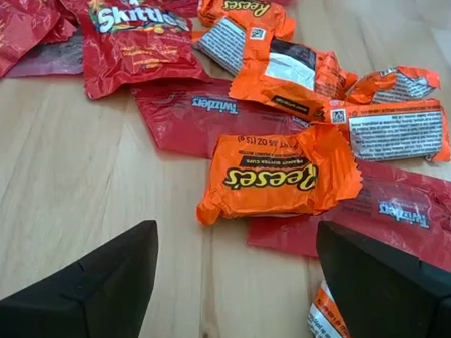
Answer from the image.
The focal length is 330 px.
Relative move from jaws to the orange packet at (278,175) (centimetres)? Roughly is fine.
right 2 centimeters, up 0 centimeters, forward 5 centimeters

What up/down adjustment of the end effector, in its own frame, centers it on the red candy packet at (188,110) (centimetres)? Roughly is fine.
up 3 centimeters

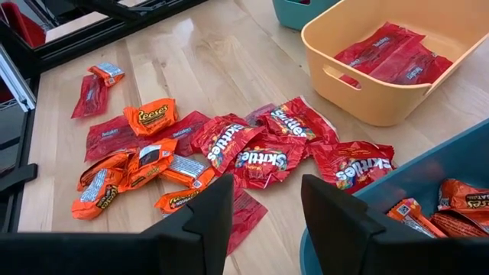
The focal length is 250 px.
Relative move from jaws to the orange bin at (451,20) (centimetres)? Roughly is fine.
right 25 centimeters, up 9 centimeters, forward 25 centimeters

